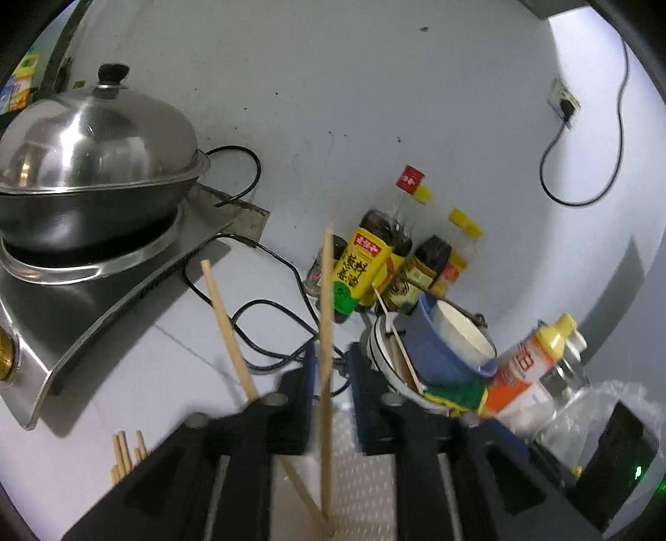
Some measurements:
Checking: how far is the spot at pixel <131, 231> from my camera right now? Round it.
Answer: Its depth is about 18 centimeters.
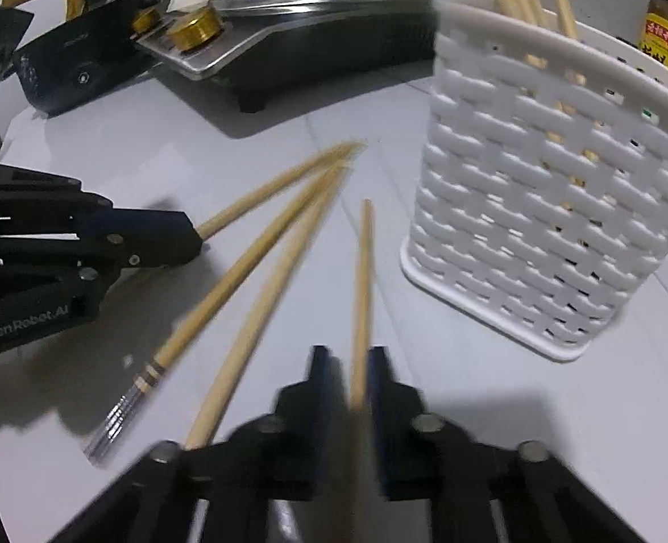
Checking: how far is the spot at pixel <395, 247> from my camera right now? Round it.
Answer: Its depth is about 17 centimeters.
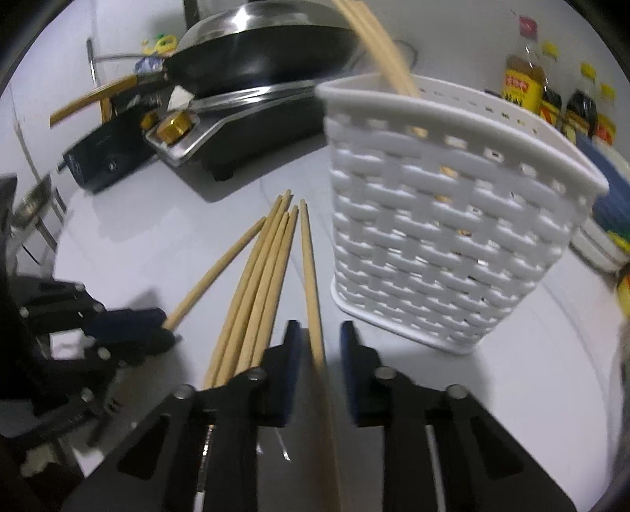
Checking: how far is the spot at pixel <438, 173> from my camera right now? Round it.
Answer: Its depth is about 6 centimeters.
